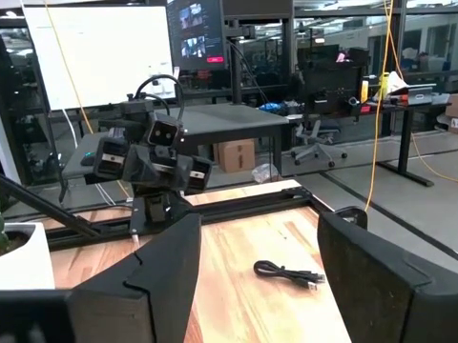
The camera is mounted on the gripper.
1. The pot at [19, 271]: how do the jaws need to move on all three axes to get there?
That's 285 mm left, 201 mm down and 224 mm forward.
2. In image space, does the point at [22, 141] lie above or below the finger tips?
The point at [22, 141] appears above the finger tips in the photo.
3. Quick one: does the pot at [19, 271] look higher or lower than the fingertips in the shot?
In the shot, the pot at [19, 271] appears lower than the fingertips.
